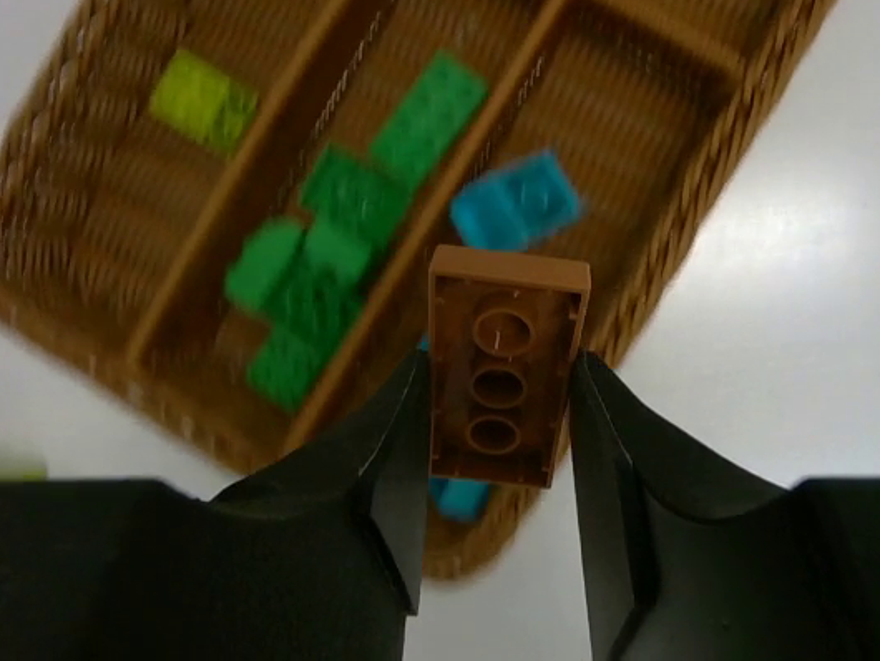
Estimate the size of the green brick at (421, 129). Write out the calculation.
Physical size ≈ 6.5 cm
Endpoints: (390, 173), (466, 68)
Size in pixels = √((466 - 390)² + (173 - 68)²) = 130 px
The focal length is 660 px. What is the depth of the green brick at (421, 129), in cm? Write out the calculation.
Distance = focal length · physical size / size in pixels = 660 · 6.5 / 130 = 33.0 cm
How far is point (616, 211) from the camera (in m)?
0.335
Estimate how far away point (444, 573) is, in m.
0.287
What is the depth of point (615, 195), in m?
0.335
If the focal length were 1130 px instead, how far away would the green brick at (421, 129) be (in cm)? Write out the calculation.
Distance = focal length · physical size / size in pixels = 1130 · 6.5 / 130 = 56.5 cm
